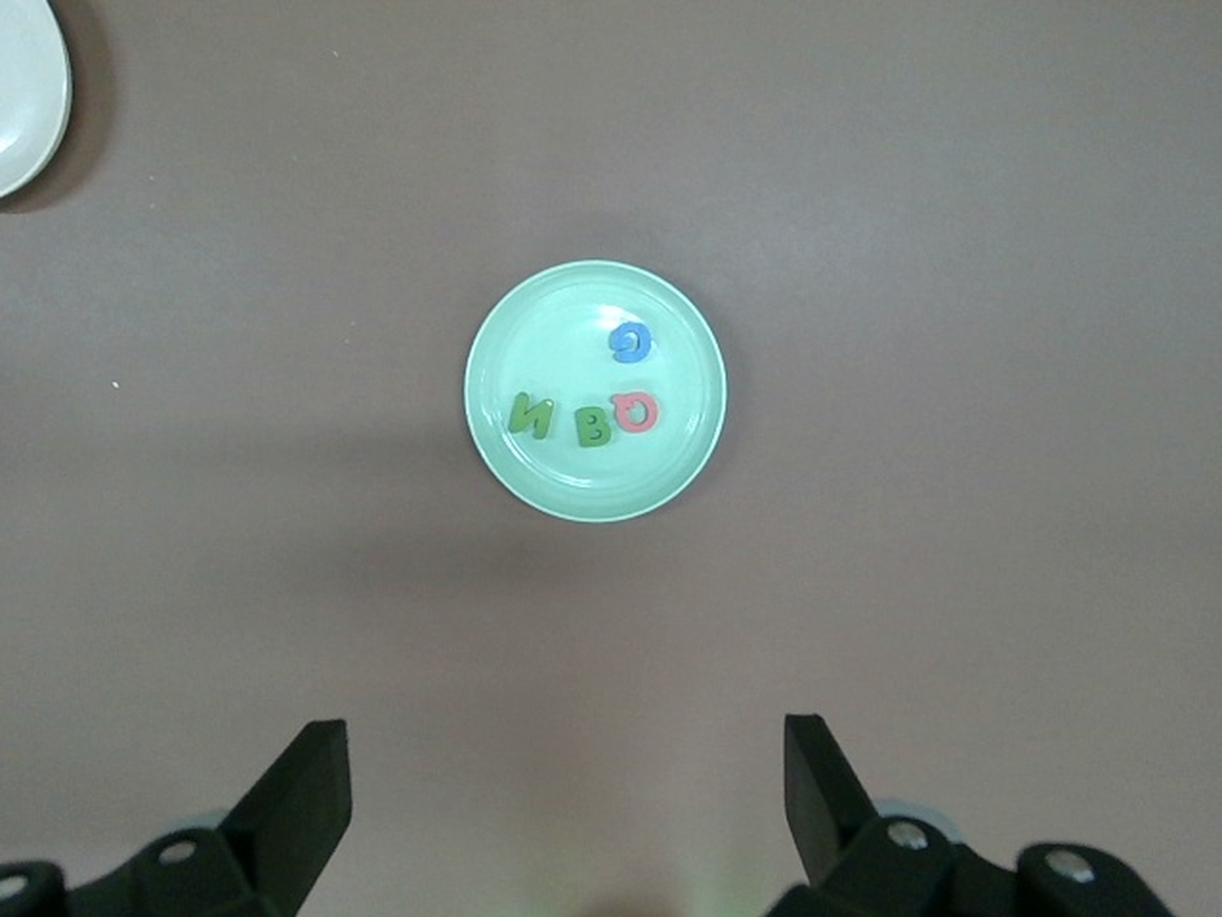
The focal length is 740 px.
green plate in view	yes
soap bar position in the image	not in frame
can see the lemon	no
